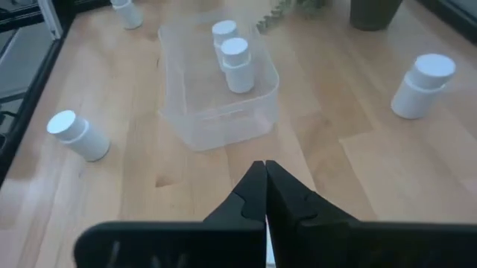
**Question:** is the basket at 217,112 on the gripper's right side
**Answer:** No

**Question:** how far in front of the tool tip is the basket at 217,112, along the approach
**Answer:** 0.145 m

